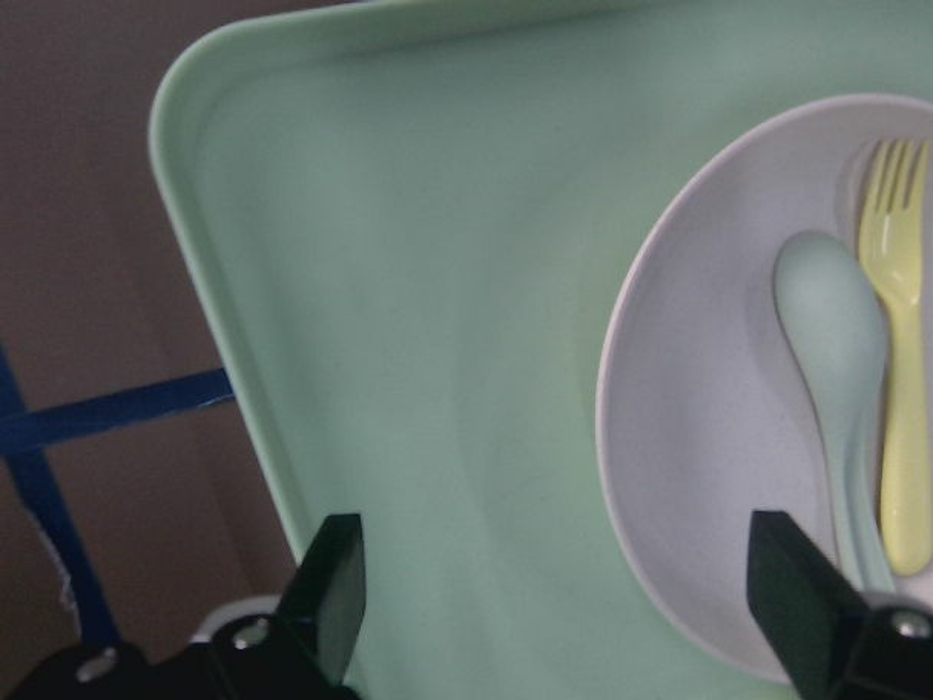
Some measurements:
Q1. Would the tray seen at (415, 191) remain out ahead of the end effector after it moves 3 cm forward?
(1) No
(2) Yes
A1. (2)

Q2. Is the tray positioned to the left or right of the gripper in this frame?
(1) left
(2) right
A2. (1)

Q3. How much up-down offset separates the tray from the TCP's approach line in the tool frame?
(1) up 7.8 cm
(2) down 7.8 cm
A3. (1)

